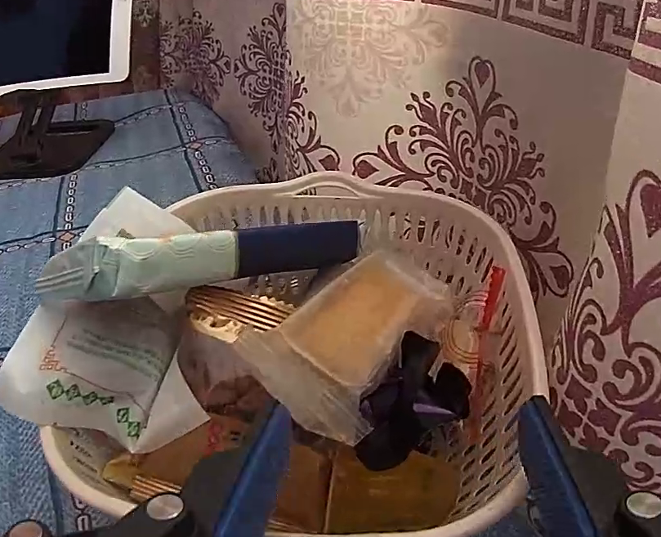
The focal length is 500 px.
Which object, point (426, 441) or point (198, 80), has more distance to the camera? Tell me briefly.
Probably point (198, 80).
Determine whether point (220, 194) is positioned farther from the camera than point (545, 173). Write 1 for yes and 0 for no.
1
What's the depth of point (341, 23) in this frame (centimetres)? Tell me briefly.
Maybe 23.9cm.
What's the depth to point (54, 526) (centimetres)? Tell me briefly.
Estimated at 16.7cm.
